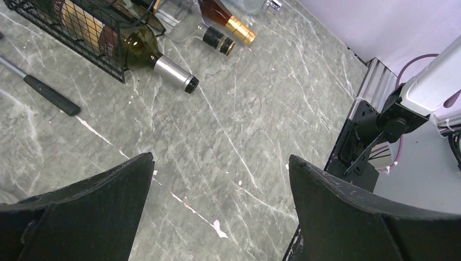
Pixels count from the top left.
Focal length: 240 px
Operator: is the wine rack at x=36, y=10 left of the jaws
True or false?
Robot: True
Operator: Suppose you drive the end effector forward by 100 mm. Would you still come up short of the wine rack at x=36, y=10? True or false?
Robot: True
